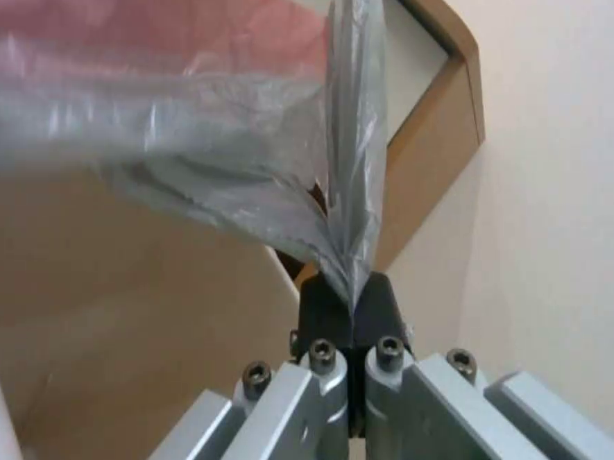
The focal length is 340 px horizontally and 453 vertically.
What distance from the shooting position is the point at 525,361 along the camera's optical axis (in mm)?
547

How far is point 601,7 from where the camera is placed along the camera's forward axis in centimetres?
50.1

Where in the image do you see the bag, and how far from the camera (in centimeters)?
[350, 211], 11.4 centimeters

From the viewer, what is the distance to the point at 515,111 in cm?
55.6

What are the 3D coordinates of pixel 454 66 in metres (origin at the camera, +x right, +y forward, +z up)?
(0.129, 0.293, 0.107)

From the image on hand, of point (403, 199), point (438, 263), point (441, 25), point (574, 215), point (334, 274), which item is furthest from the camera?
point (438, 263)

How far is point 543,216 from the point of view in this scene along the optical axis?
536mm

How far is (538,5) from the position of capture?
541 millimetres

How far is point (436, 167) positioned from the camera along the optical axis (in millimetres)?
452

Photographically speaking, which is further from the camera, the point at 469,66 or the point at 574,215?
the point at 574,215

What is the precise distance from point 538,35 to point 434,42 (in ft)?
1.25

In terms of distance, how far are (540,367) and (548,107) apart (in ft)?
1.04

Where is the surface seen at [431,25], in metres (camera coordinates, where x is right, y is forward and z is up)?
(0.107, 0.287, 0.131)

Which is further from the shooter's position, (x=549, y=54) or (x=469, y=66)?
(x=549, y=54)

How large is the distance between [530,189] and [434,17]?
384mm

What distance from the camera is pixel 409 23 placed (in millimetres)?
303

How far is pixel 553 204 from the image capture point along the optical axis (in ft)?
1.74

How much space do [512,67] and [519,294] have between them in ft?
0.94
